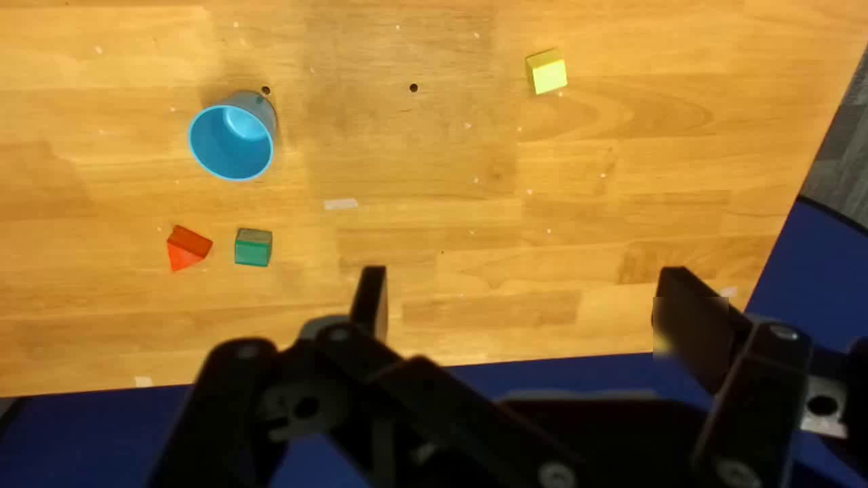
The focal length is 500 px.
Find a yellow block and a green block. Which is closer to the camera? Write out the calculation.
Yellow block: at (546, 68), depth: about 51.8 cm
Green block: at (251, 239), depth: about 59.2 cm
Depths: 51.8 < 59.2
Answer: yellow block
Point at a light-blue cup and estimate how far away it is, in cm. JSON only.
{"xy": [230, 134], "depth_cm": 51.5}
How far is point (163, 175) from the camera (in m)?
0.556
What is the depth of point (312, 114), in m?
0.535
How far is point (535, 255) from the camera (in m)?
0.656
